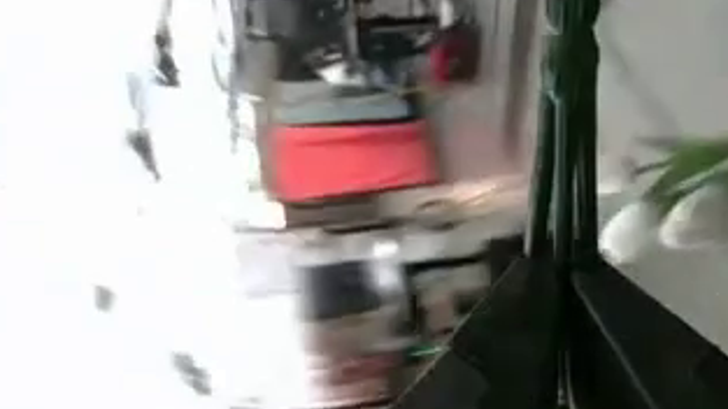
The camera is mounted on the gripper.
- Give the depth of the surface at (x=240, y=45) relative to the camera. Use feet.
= 18.3
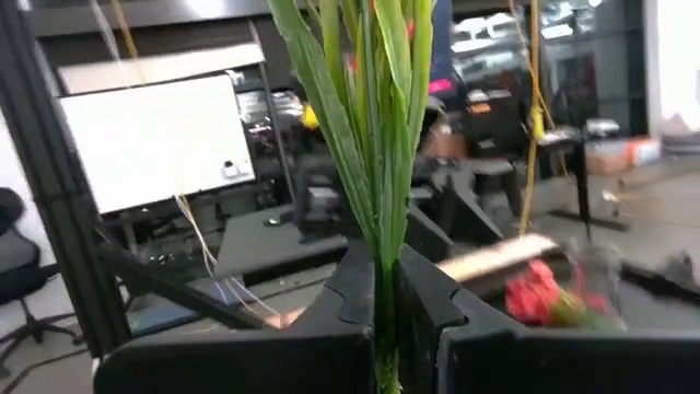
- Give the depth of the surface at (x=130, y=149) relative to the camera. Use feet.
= 8.6
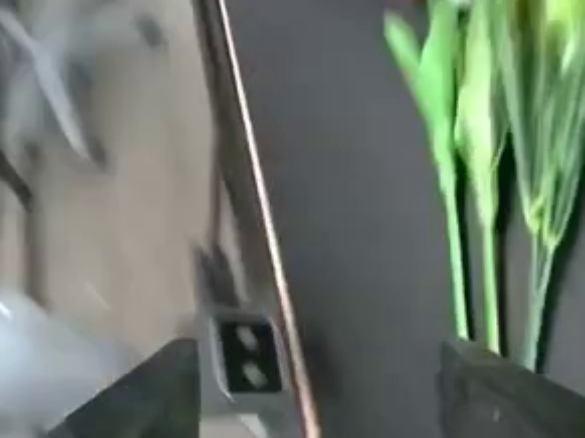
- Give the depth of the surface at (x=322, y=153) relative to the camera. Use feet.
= 1.1
